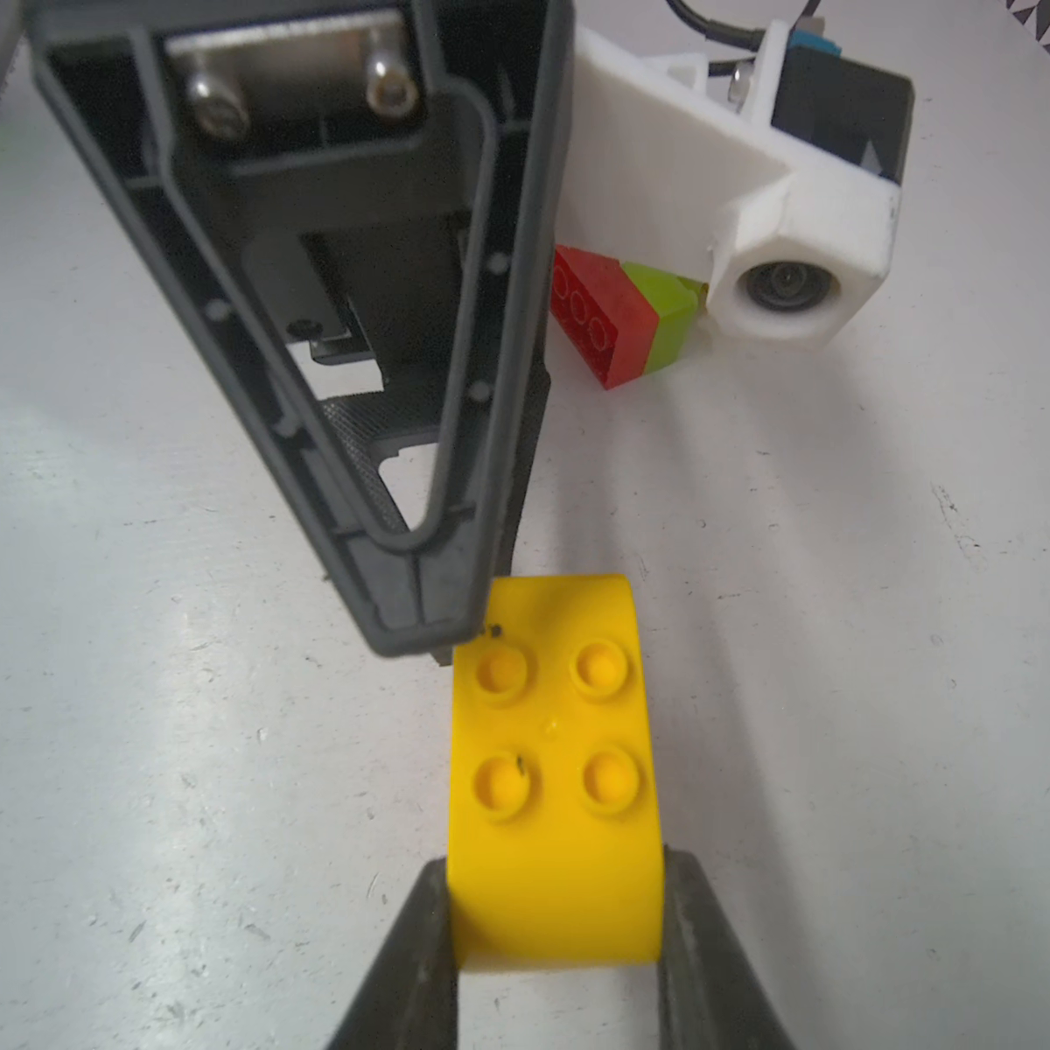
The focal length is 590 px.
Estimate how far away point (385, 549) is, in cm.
7.0
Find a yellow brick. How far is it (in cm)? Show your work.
Position in the image: (557, 855)
Edges: (451, 774), (653, 770)
Size in the image = sqrt((653 - 451)^2 + (774 - 770)^2) = 202 px
Real size ≈ 3.0 cm
Distance from the camera = focal length * real size / size in the image = 590 * 3.0 / 202 = 8.8 cm
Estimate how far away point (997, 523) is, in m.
0.254
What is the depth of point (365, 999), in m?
0.064
